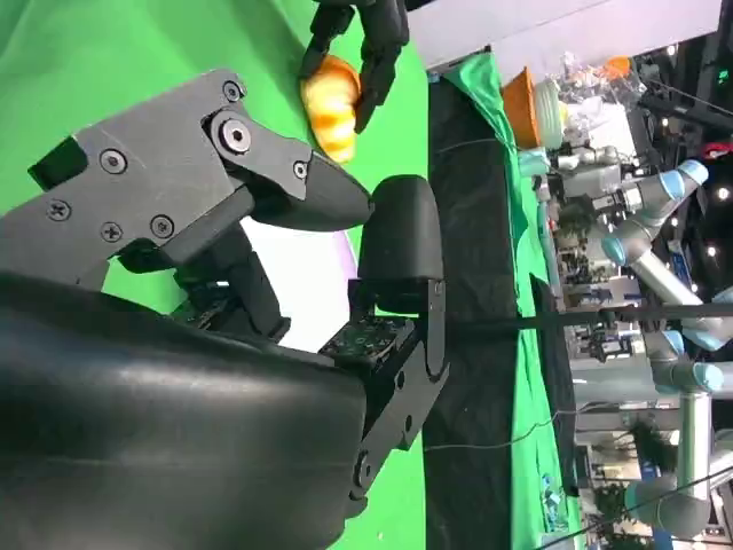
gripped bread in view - 1.
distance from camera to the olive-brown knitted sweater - Not found.
